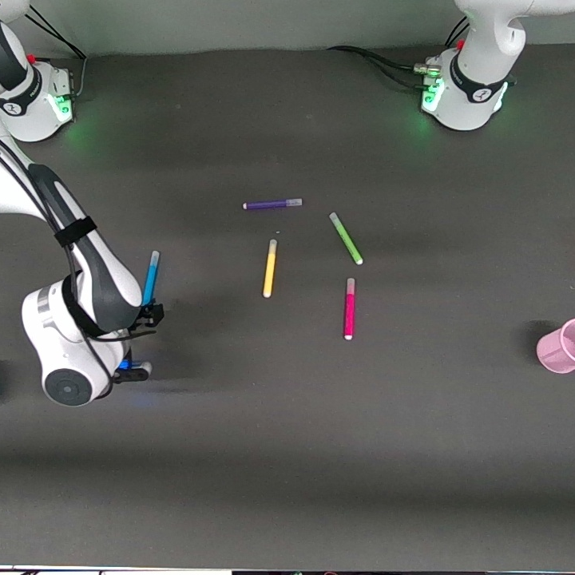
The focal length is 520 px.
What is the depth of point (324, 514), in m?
0.953
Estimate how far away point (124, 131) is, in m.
1.268
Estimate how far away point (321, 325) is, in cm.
108.0
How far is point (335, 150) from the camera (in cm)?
122.2
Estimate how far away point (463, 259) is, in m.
1.113
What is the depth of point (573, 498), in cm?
94.2
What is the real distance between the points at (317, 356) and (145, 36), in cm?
90.2
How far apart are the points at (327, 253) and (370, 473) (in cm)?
45.6
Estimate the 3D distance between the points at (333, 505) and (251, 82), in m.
0.978
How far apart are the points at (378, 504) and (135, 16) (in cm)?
119.9
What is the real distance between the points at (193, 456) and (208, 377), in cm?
15.4
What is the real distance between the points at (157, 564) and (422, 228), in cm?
86.1
